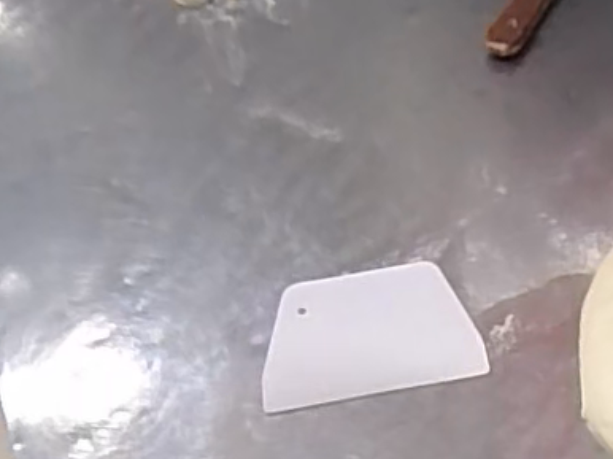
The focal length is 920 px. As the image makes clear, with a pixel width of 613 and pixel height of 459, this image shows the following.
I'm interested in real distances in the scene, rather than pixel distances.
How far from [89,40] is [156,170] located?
0.200 m

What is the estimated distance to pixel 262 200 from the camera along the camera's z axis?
2.396 feet

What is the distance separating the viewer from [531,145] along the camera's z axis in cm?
72.1

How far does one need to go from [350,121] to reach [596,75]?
0.210 metres

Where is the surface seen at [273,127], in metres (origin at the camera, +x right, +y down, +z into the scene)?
(-0.025, -0.083, 0.779)

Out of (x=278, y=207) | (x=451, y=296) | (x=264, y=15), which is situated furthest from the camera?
(x=264, y=15)

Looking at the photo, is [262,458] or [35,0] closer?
[262,458]

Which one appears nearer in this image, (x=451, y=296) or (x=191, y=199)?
(x=451, y=296)

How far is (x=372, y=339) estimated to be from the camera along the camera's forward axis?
0.626 meters

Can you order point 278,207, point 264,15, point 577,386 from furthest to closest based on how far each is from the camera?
point 264,15, point 278,207, point 577,386

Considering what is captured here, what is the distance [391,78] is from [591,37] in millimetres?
177

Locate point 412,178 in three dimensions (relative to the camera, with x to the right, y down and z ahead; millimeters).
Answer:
(82, -39, 713)

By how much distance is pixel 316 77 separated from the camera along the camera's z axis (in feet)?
2.701

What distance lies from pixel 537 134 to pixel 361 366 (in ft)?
0.826

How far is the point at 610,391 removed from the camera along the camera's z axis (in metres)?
0.539

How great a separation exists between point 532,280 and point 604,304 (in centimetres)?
6.2

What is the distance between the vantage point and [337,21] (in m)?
0.865

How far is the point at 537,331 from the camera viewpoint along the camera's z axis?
2.004 ft

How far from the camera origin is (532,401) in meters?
0.577

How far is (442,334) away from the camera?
24.27 inches

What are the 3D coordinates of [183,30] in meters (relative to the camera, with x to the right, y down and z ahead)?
(-0.111, -0.181, 0.888)

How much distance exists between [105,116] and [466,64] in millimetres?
318

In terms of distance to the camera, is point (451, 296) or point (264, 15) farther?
point (264, 15)
